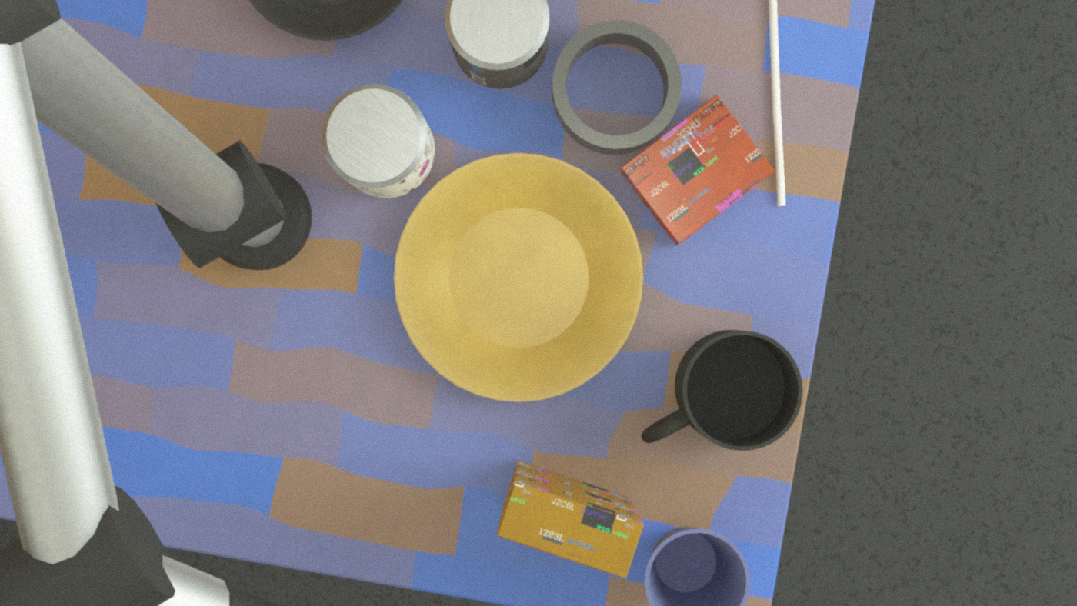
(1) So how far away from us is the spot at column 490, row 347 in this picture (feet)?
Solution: 4.3
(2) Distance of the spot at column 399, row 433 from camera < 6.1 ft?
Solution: yes
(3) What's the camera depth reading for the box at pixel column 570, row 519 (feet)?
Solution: 3.8
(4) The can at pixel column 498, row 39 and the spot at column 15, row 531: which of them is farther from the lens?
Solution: spot at column 15, row 531
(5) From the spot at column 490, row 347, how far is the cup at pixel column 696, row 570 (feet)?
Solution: 0.8
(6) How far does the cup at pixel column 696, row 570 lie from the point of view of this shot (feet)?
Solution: 4.3
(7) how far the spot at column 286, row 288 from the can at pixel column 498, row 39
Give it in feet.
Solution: 0.9
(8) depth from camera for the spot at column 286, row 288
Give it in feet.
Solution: 4.3
